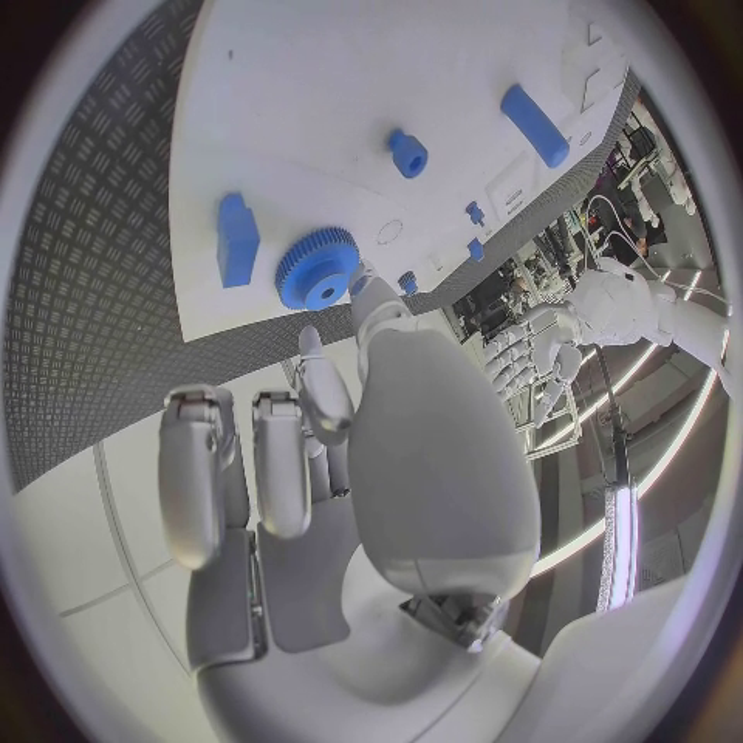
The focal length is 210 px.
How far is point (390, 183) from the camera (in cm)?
10.5
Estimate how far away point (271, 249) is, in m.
0.10
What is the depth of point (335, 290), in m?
0.14
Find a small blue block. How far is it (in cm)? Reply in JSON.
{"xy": [237, 237], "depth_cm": 6.0}
